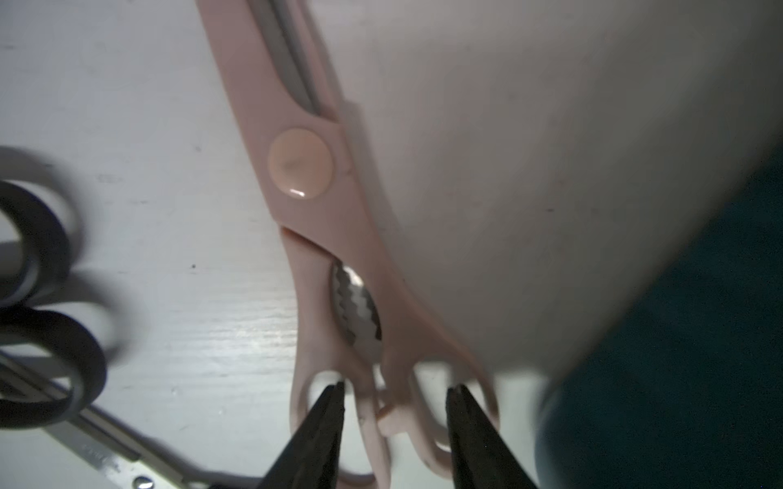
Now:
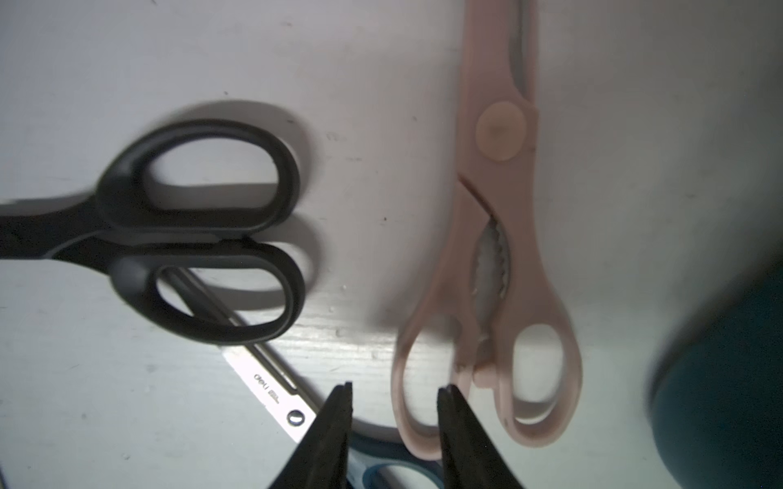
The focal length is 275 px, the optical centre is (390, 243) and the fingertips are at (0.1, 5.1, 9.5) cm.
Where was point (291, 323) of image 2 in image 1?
[98, 393]
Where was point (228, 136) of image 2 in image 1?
out of view
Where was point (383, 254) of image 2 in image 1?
[205, 305]
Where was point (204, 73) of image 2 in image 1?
out of view
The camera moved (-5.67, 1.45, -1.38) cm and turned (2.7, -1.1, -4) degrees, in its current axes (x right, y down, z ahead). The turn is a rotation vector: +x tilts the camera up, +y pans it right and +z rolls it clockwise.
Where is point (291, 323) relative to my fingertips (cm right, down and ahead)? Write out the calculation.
Match in image 1: (98, 393)
Lens distortion: small
With the camera's turn undone = (98, 393) rotated by (-2.7, 1.1, 4) degrees = (92, 386)
Shift in x = 92 − 291 = -199 px
Pixels from centre = 92 − 390 = -298 px
Depth = (focal length × move right − pixels from centre × move ahead) / shift = (275 × (-5.67) − (-298) × (-1.38)) / (-199) = (-1559.25 − 411.24) / (-199) = -1970.49 / (-199) = 9.9 cm
Right of the camera ≈ -3.6 cm
Down from the camera ≈ 2.7 cm
Offset = (right, down, depth) − fingertips = (-3.6, 2.7, 9.9) − (0.1, 5.1, 9.5) = (-3.7, -2.4, 0.4) cm
Between the fingers? no
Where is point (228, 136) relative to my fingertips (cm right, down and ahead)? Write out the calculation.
Match in image 1: out of view, so can't triangulate
Estimated depth ≈ 8.4 cm
Right of the camera ≈ -5.0 cm
Down from the camera ≈ -3.1 cm
Offset = (right, down, depth) − fingertips = (-5.0, -3.1, 8.4) − (0.1, 5.1, 9.5) = (-5.1, -8.2, -1.1) cm
Between the fingers? no
